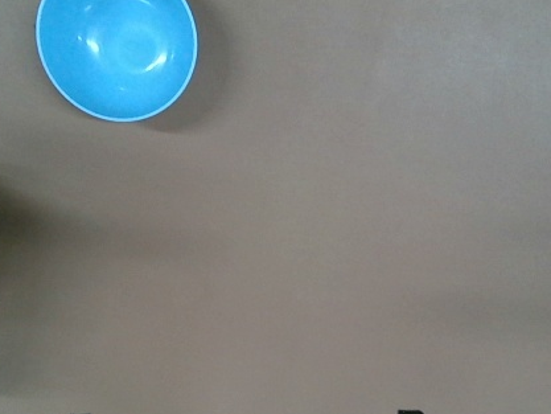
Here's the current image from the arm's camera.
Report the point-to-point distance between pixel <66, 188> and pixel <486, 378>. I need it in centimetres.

52.1 centimetres.

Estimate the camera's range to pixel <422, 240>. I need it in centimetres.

55.1 centimetres.

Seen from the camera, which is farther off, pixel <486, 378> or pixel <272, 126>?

Pixel <486, 378>.

